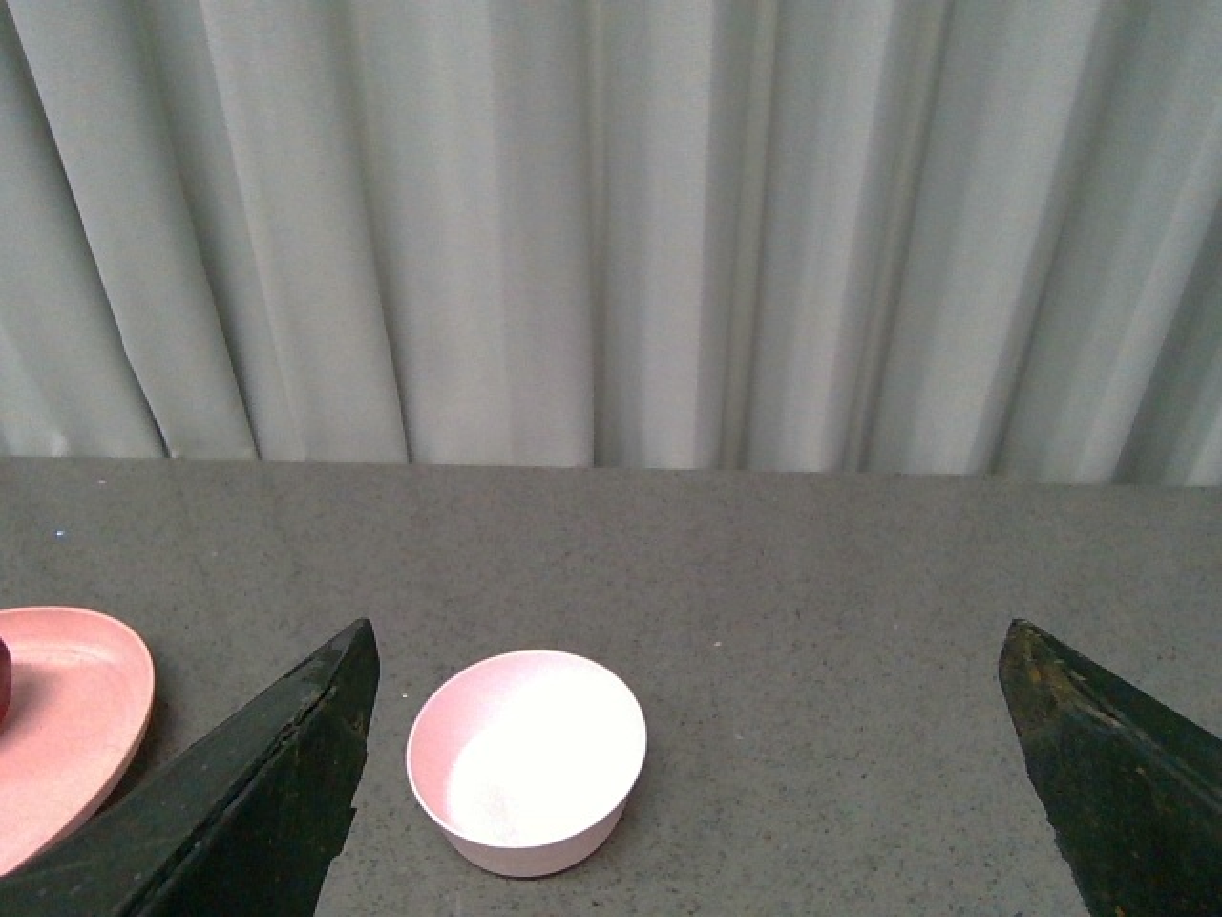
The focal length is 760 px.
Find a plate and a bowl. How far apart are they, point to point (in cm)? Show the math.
Plate: pixel (73, 725), depth ≈ 44.1 cm
Bowl: pixel (527, 744), depth ≈ 42.3 cm
Offset across the image ≈ 26.8 cm
Depth offset = 44.1 - 42.3 = 1.8 cm
Distance = sqrt(offset across the image^2 + depth offset^2) = sqrt(26.8^2 + 1.8^2) = 26.9 cm
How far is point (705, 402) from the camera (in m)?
0.684
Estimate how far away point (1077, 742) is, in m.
0.084
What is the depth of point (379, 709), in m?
0.461
